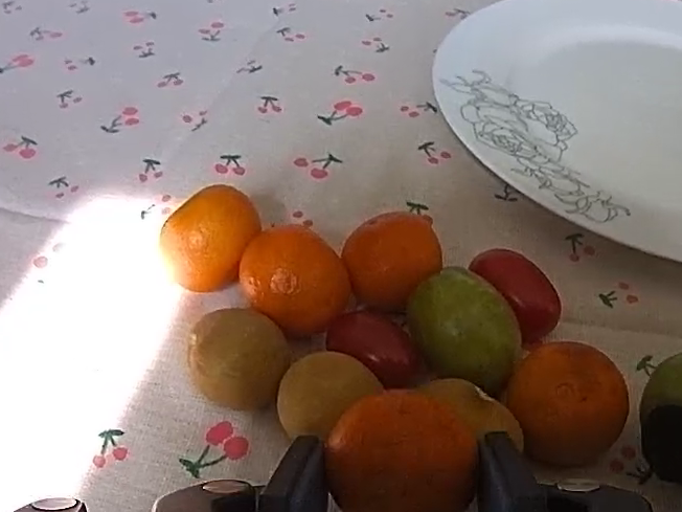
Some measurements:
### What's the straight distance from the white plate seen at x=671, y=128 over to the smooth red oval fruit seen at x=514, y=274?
0.130 m

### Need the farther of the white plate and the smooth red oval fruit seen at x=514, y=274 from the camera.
the white plate

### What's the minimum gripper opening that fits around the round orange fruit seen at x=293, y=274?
0.031 m

